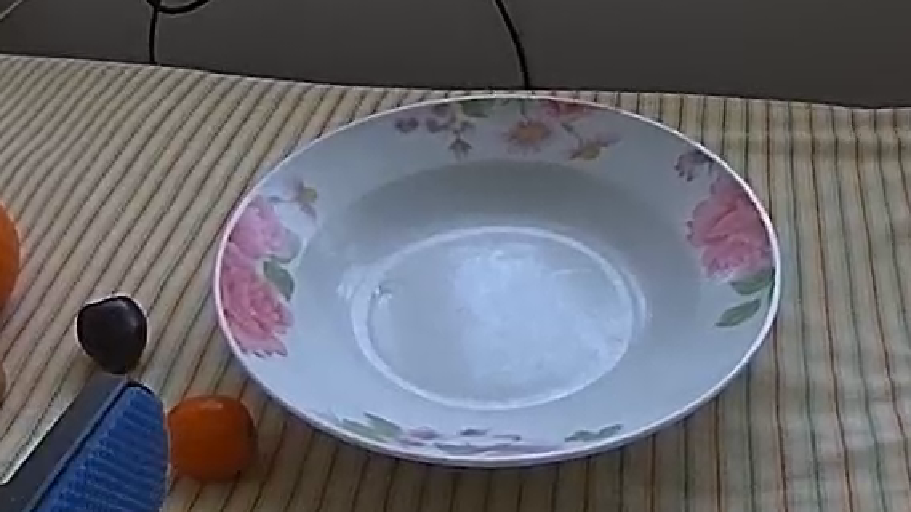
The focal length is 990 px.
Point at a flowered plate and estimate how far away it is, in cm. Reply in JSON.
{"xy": [458, 282], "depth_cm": 33.6}
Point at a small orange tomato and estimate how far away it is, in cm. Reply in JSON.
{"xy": [208, 426], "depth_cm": 26.1}
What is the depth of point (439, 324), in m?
0.32
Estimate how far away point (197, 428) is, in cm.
26.0
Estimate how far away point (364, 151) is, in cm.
36.5
